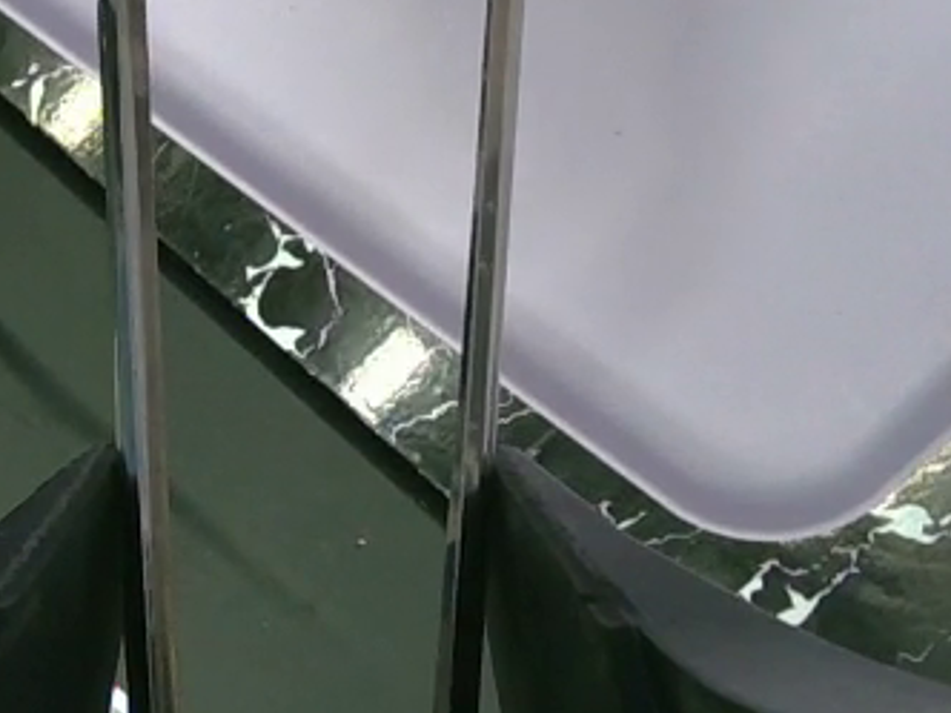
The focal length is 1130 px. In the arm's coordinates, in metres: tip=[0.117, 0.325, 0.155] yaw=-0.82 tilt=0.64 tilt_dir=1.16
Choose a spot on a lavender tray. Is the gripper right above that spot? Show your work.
Lavender tray: pixel (877, 58)
Spot straight below the gripper: (470, 245)
Gap right in the picture ≈ 0.088 m
Gap up in the picture ≈ 0.047 m
Picture right, in the arm's axes = (cos(yaw), sin(yaw)) = (cos(-0.82), sin(-0.82)) = (0.682, -0.731)
Picture up, in the arm's axes = (-sin(yaw), cos(yaw)) = (0.731, 0.682)
Move = gap right * picture right + gap up * picture up = 0.088 * (0.682, -0.731) + 0.047 * (0.731, 0.682) = (0.094, -0.032) m
New position = tip + move = (0.117, 0.325) + (0.094, -0.032) = (0.211, 0.293) m
Distance to move = sqrt(0.094^2 + (-0.032)^2) = 0.099 m
Lined up (within 0.02 m)? 0.099 >= 0.02, so no
